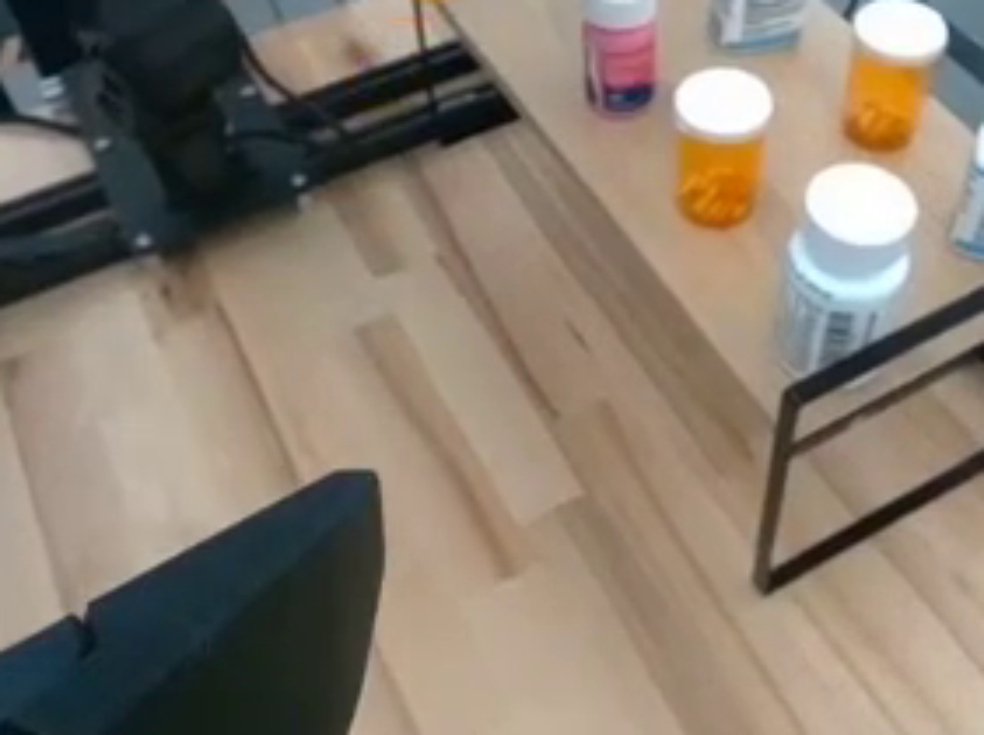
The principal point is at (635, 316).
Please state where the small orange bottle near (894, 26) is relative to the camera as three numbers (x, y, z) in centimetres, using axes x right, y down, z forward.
(13.2, -14.3, 56.2)
